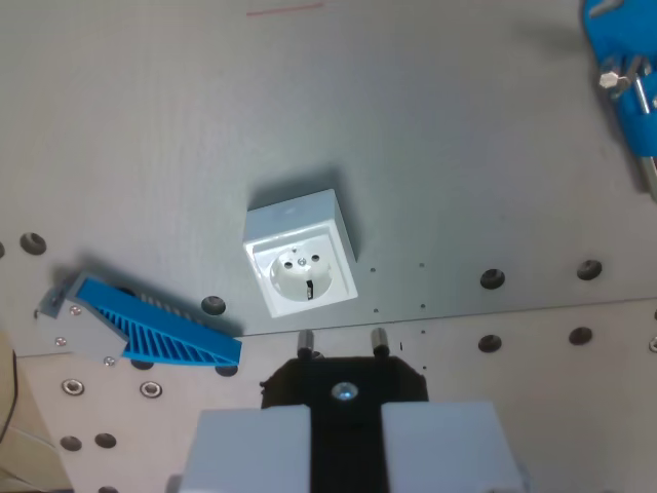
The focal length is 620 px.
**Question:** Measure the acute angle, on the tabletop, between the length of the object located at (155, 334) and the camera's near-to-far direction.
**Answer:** 60 deg.

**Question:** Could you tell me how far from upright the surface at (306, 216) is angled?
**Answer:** 3 deg.

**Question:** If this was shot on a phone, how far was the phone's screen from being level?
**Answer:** 30 deg.

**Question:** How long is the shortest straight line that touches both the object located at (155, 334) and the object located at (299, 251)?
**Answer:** 6 centimeters.

